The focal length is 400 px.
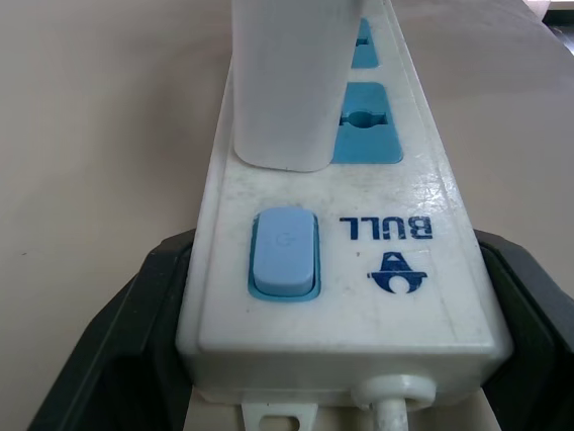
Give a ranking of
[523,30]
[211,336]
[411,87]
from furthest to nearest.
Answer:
[523,30], [411,87], [211,336]

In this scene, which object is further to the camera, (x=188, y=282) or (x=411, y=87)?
(x=411, y=87)

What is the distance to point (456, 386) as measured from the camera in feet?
0.243

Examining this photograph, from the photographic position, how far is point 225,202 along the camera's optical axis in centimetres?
8.4

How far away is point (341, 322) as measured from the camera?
0.067m

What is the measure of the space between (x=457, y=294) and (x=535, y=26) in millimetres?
191

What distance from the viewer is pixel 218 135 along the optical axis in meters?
0.100

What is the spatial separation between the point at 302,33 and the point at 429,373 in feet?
0.205

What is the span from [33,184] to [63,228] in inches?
0.90

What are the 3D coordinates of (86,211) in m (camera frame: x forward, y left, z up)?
(0.118, 0.060, 0.001)

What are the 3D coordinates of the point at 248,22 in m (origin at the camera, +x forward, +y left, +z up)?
(0.066, 0.006, 0.032)

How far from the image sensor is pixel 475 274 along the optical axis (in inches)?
2.87

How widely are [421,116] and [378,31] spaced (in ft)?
0.161

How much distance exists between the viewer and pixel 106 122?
0.143 m

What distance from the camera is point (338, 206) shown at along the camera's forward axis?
0.270 feet

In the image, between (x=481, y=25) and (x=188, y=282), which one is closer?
(x=188, y=282)

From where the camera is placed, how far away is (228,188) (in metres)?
0.086

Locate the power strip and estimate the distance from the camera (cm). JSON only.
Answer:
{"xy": [341, 238], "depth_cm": 7.8}
